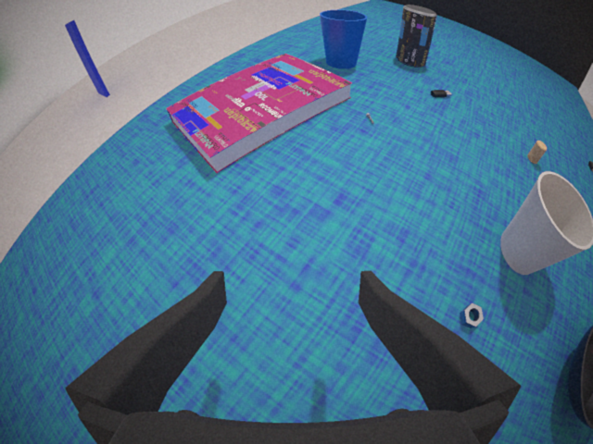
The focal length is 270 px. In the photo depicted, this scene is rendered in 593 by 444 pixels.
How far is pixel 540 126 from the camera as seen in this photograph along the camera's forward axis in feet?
1.154

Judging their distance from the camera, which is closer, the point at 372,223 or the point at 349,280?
the point at 349,280

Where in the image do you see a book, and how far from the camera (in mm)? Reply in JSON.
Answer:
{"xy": [255, 107], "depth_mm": 325}

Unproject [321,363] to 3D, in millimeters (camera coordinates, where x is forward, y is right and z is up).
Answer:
(194, 20, -114)

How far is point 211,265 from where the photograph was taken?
0.799 ft

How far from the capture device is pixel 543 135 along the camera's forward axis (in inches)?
13.25

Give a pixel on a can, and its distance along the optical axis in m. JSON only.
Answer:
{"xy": [415, 35], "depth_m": 0.378}

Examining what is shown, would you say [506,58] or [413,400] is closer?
[413,400]

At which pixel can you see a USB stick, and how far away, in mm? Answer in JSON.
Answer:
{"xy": [440, 93], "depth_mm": 371}

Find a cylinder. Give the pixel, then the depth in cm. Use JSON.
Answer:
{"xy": [536, 152], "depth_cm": 28.1}

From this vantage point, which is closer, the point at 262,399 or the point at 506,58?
the point at 262,399

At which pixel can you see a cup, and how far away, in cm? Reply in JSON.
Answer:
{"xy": [538, 231], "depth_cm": 16.7}

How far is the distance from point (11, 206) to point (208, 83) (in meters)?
2.497

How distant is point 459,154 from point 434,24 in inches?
11.18

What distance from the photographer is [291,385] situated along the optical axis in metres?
0.185

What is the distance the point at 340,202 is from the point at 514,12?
1059mm

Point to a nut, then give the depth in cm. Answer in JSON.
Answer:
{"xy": [475, 314], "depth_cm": 19.8}

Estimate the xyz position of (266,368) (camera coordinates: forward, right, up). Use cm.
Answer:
(19.3, -2.4, -11.9)

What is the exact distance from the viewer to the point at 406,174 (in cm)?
29.0

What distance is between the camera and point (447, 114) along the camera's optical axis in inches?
13.93

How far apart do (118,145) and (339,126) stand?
349 mm

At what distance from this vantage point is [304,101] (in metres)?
0.327

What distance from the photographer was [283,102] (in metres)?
0.329
